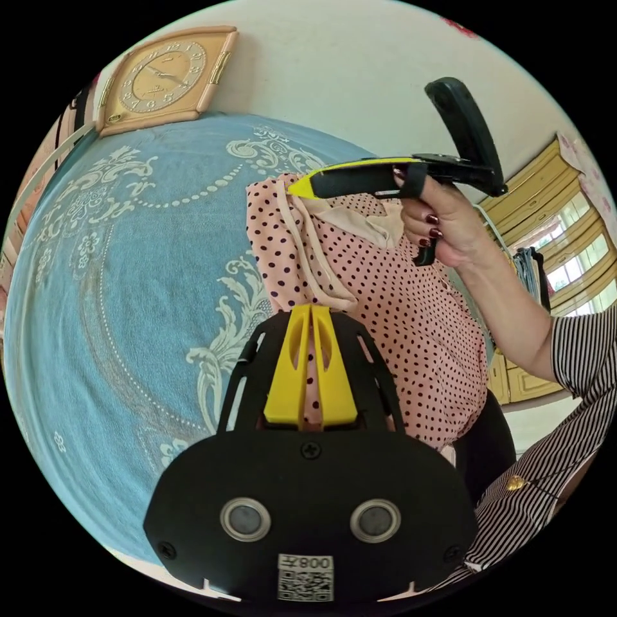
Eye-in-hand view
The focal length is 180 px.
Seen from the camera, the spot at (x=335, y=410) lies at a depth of 63 mm.
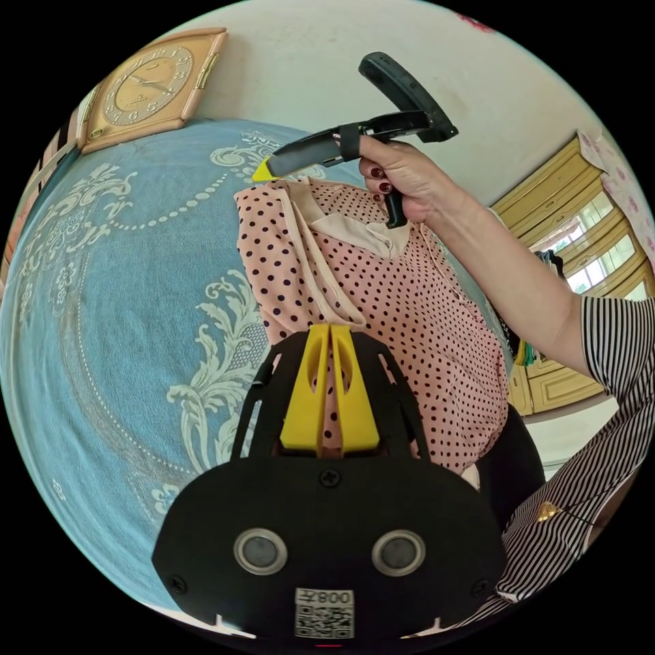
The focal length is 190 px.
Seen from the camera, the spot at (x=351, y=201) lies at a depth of 303 mm.
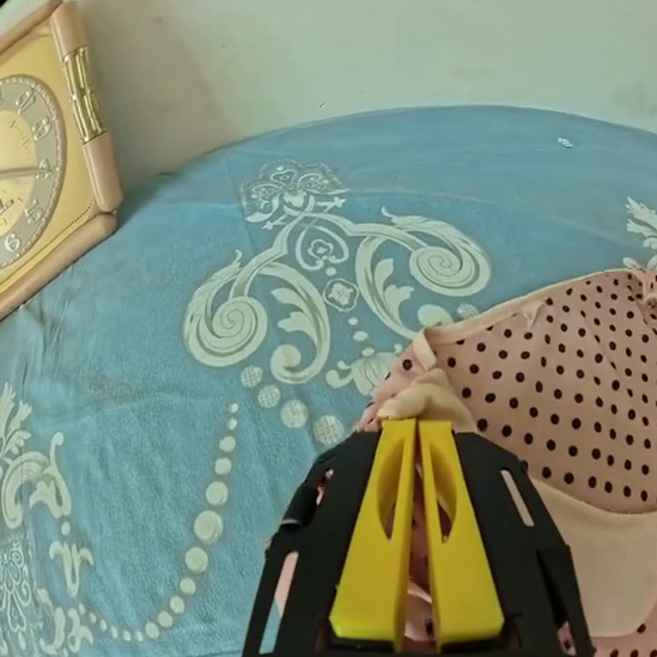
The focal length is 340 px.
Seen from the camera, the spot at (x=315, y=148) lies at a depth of 365 mm.
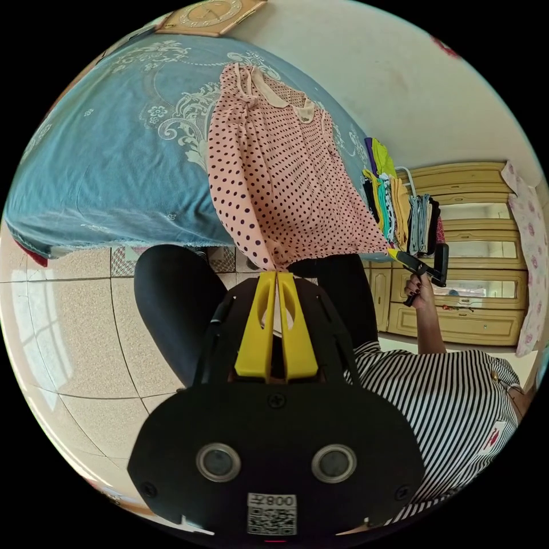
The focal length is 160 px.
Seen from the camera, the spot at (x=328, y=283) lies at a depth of 446 mm.
